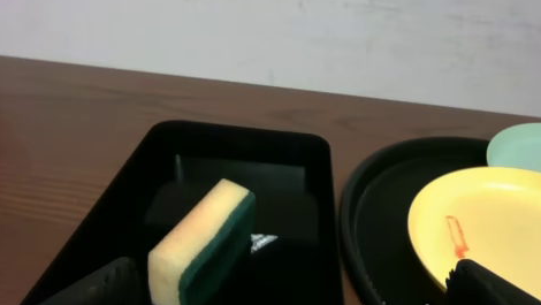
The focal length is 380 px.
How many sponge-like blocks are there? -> There is one sponge-like block.
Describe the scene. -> A black rectangular tray and a round black pan or dish sit on a brown wooden surface in front of a pale wall. A cream and dark green sponge-like block is in the foreground by the tray, and a yellow plate with a reddish mark and a pale green dish are on the right. Dark gripper tips show at the bottom corners.
In the actual world, the yellow plate seen at (523, 239) is how far from pixel (500, 256)? -> Approx. 3.1 centimetres
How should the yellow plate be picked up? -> Grip it gently by the rim.
